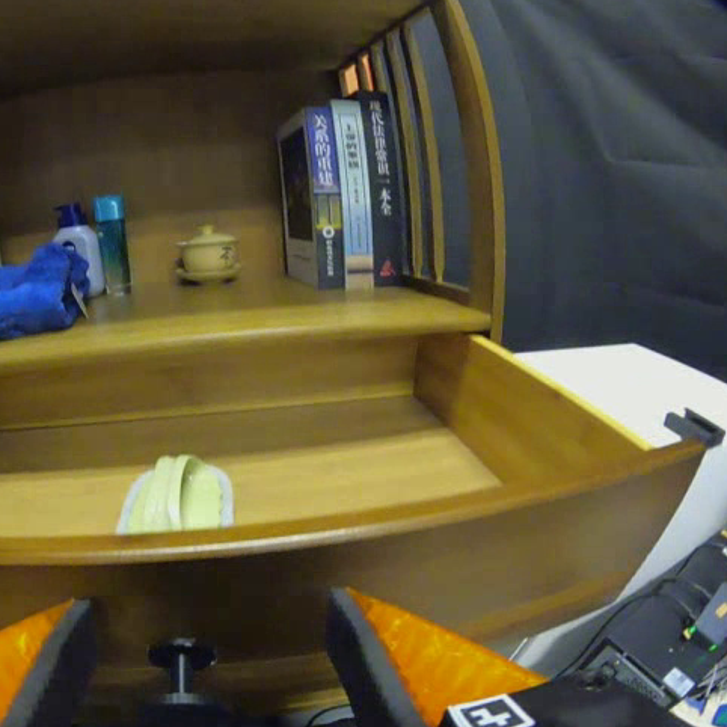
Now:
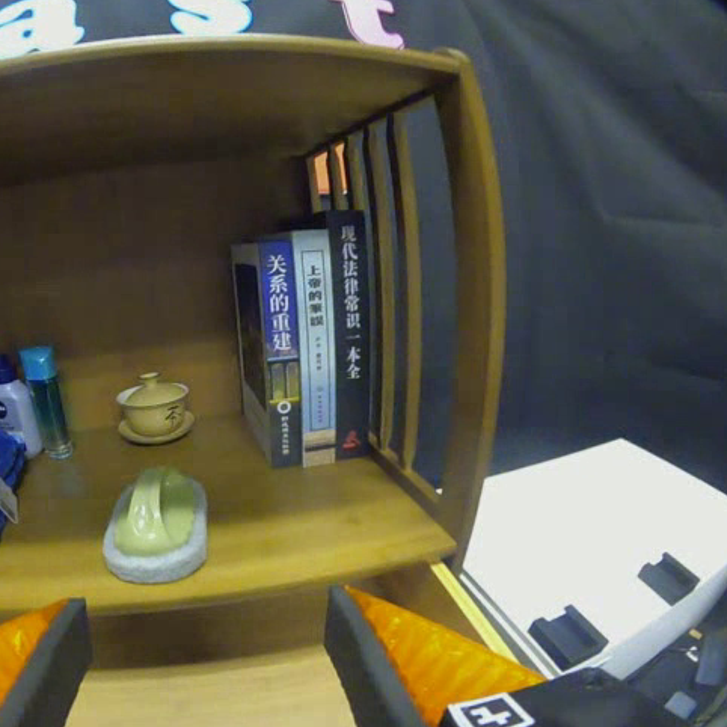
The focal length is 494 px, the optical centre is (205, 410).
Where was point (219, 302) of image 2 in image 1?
[266, 178]
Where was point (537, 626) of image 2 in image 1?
hidden
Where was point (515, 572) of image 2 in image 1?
hidden
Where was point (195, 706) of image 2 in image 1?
[252, 479]
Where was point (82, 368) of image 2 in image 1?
[144, 226]
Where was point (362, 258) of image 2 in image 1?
[388, 125]
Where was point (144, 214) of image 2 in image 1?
[202, 106]
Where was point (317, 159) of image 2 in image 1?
[347, 71]
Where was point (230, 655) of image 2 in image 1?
[283, 443]
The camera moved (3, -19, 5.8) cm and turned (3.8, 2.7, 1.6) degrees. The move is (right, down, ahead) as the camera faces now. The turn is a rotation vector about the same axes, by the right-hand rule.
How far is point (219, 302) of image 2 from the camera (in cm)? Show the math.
Match in image 1: (266, 178)
Lens distortion: too large to triangulate
Estimated depth ≈ 62.1 cm
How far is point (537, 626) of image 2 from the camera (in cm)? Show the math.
Match in image 1: hidden, so can't triangulate
Estimated depth ≈ 34.5 cm
